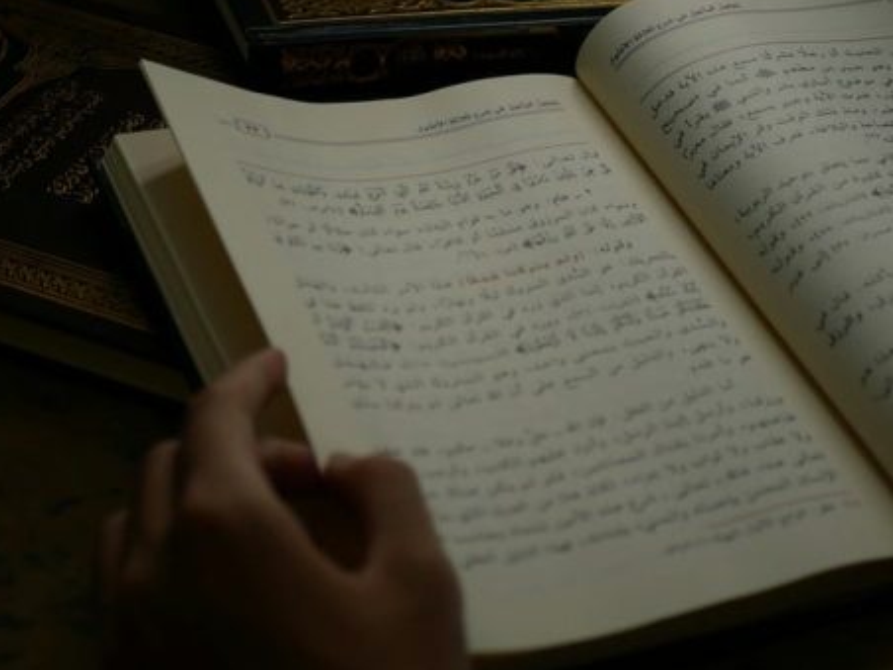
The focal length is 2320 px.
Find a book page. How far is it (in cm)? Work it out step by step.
Pixel: (532, 350)
Endpoints: (147, 66), (805, 576)
Apparent size = √((805 - 147)² + (576 - 66)²) = 833 px
Physical size ≈ 24.3 cm
Distance from the camera = focal length × physical size / apparent size = 2320 × 24.3 / 833 = 67.7 cm
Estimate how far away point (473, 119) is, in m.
0.754
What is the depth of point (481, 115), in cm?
75.6
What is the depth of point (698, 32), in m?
0.766
